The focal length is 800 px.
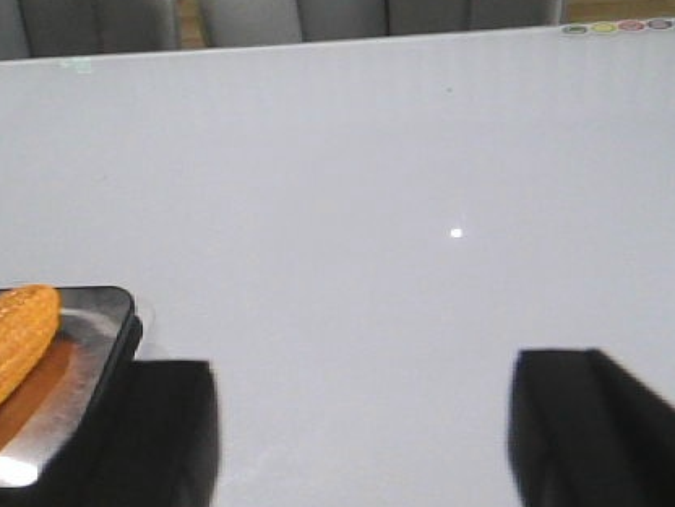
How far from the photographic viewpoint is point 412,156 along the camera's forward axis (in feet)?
2.107

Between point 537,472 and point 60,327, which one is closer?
point 537,472

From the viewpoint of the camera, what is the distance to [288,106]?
0.736m

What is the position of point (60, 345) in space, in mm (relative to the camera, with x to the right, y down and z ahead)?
(-151, 49, 444)

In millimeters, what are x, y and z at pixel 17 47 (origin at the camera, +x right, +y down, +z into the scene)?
(-470, -301, 1164)

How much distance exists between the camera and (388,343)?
47.7cm

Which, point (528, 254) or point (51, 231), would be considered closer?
point (528, 254)

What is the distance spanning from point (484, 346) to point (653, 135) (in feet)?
0.903

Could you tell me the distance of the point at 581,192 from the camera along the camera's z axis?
0.578 metres

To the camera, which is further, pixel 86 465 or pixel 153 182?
pixel 153 182

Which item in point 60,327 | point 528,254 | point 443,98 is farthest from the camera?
point 443,98

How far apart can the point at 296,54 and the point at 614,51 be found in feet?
1.046

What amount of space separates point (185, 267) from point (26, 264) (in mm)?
119

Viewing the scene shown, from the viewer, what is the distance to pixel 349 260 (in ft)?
1.776

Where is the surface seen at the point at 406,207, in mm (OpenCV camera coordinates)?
(51, -34, 585)

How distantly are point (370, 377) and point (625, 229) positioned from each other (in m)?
0.212

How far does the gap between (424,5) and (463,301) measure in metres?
0.686

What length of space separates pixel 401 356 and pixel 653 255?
0.182 metres

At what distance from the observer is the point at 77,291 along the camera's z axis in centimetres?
47.9

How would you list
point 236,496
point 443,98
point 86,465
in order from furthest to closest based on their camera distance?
point 443,98, point 236,496, point 86,465

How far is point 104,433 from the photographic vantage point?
95 mm

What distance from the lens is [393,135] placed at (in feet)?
2.204

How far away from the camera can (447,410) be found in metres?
0.433
